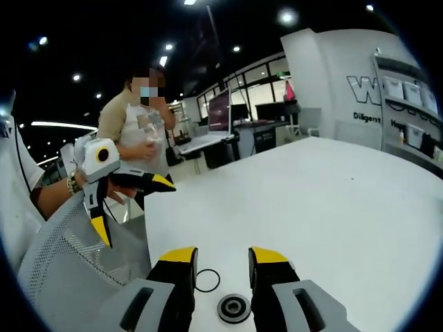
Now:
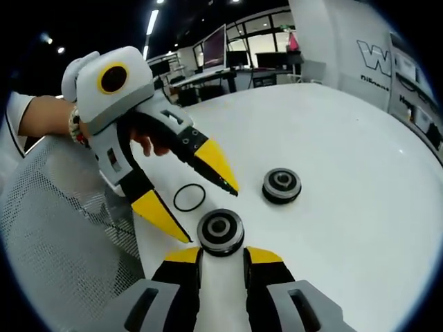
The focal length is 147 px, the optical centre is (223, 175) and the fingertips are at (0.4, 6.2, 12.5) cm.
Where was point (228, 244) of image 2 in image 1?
[240, 318]
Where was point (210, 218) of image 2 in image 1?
[227, 301]
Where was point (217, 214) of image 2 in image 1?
[232, 297]
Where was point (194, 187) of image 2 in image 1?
[211, 272]
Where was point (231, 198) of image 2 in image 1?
[241, 283]
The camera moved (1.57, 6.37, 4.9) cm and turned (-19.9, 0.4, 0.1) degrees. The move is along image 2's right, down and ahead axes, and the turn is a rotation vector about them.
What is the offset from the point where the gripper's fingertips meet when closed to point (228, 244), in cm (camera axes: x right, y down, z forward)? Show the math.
Same point in image 1: (240, 318)
Lens distortion: too large to triangulate
Estimated depth ≈ 11.3 cm
Right of the camera ≈ 0.5 cm
Down from the camera ≈ 5.8 cm
Offset = (right, down, depth) − fingertips = (0.5, 5.8, 11.3) − (0.4, 6.2, 12.5) = (0.1, -0.4, -1.2) cm
Between the fingers? yes
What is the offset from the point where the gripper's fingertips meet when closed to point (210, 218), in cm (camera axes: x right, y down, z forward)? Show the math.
Same point in image 1: (227, 301)
Lens distortion: too large to triangulate
Estimated depth ≈ 13.1 cm
Right of the camera ≈ -1.1 cm
Down from the camera ≈ 4.0 cm
Offset = (right, down, depth) − fingertips = (-1.1, 4.0, 13.1) − (0.4, 6.2, 12.5) = (-1.5, -2.2, 0.6) cm
Between the fingers? no
